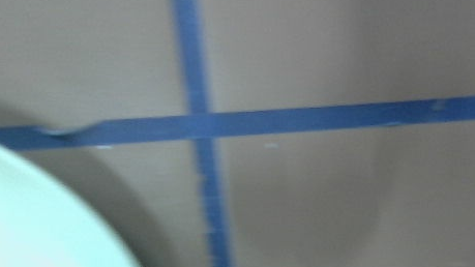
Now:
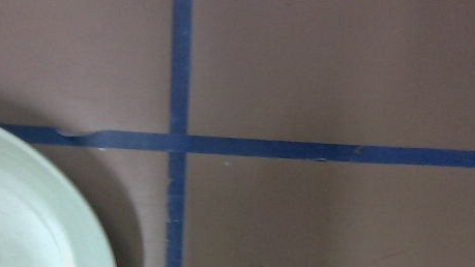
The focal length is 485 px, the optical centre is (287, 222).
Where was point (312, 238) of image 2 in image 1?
[394, 229]
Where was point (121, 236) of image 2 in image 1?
[149, 258]
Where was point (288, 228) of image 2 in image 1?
[363, 219]
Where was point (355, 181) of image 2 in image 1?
[444, 147]
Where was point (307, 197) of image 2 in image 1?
[385, 175]
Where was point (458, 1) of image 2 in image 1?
out of view
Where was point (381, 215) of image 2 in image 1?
out of view
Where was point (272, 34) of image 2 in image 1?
out of view
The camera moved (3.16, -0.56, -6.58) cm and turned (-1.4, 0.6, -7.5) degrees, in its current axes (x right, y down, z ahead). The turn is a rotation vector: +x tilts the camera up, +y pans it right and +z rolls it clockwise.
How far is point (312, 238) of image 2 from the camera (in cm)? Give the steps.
In image 1: (394, 229)
Lens distortion: small
Without the rotation = (394, 229) rotated by (1.4, -0.6, 7.5) degrees = (388, 231)
Parallax in x = 388 − 312 = 76 px
Pixels from centre = 388 − 287 = 101 px
Depth = (focal length × move right − pixels from centre × move ahead) / parallax = (485 × 3.16 − 101 × (-6.58)) / 76 = (1532.6 − (-664.58)) / 76 = 2197.18 / 76 = 28.9 cm
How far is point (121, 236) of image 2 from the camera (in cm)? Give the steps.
In image 1: (149, 258)
Lens distortion: small
Without the rotation = (149, 258) rotated by (1.4, -0.6, 7.5) degrees = (141, 228)
Parallax in x = 141 − 121 = 20 px
Pixels from centre = 141 − 287 = -146 px
Depth = (focal length × move right − pixels from centre × move ahead) / parallax = (485 × 3.16 − (-146) × (-6.58)) / 20 = (1532.6 − 960.68) / 20 = 571.92 / 20 = 28.6 cm
